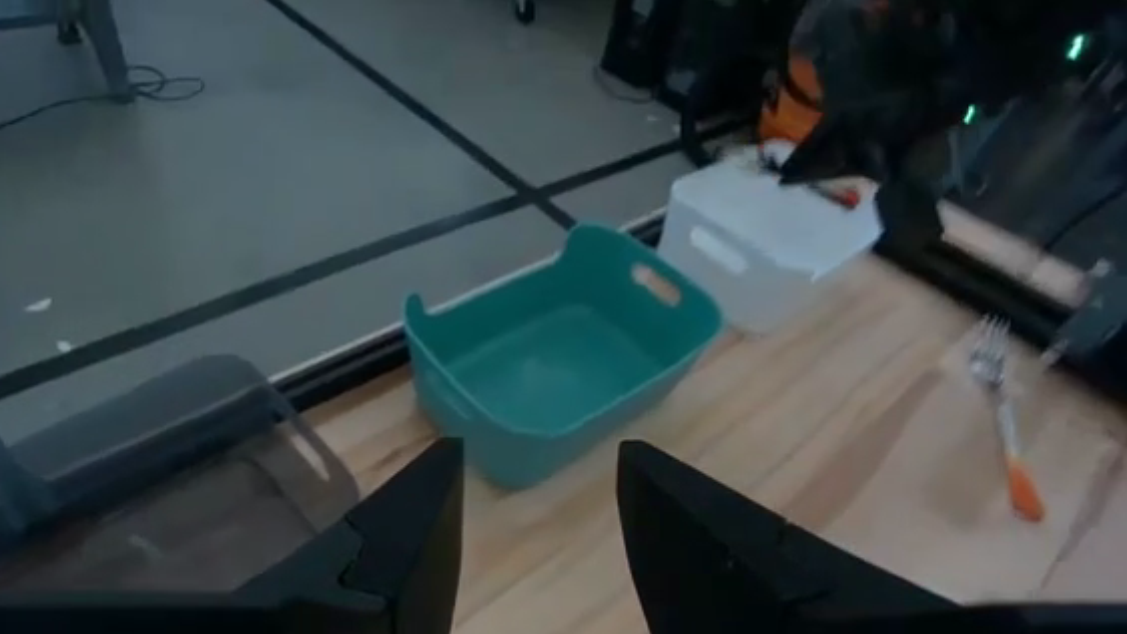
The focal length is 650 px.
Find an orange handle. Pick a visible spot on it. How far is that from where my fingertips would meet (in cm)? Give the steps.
Where the fingertips would meet: pixel (551, 476), depth ≈ 11.0 cm
Orange handle: pixel (1023, 496), depth ≈ 47.0 cm
Forward = object depth − fingertip depth = 47.0 − 11.0 = 36.0 cm
Right of the fingertips ≈ 37.9 cm
Down from the fingertips ≈ 7.8 cm
Distance = √(forward² + right² + down²) = √(36.0² + 37.9² + 7.8²) = 52.9 cm
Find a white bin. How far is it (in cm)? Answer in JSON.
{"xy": [761, 237], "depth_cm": 53.6}
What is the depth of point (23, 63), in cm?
237.8
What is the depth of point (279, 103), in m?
2.45
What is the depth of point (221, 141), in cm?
220.4
